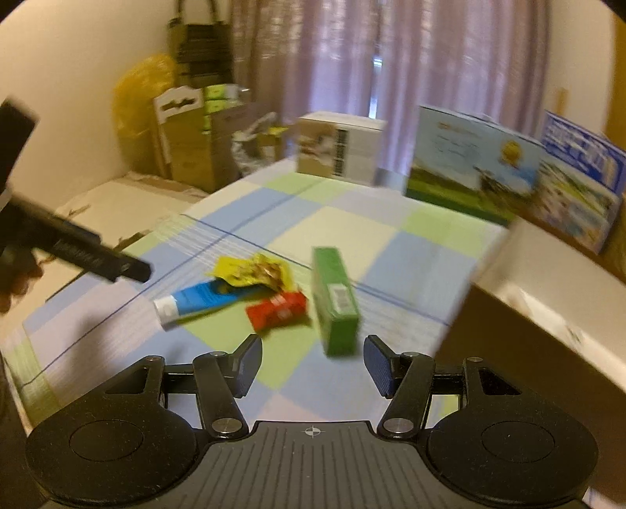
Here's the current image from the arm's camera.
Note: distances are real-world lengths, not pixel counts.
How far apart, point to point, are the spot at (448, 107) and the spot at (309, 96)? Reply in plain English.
That's roughly 0.79 meters.
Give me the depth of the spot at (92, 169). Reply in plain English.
That's 1.21 meters.
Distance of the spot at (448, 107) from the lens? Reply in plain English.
Somewhere near 1.20 meters.
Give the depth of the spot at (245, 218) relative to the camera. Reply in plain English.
I'd estimate 0.47 meters.
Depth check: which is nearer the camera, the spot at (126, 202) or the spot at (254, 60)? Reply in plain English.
Looks like the spot at (126, 202).
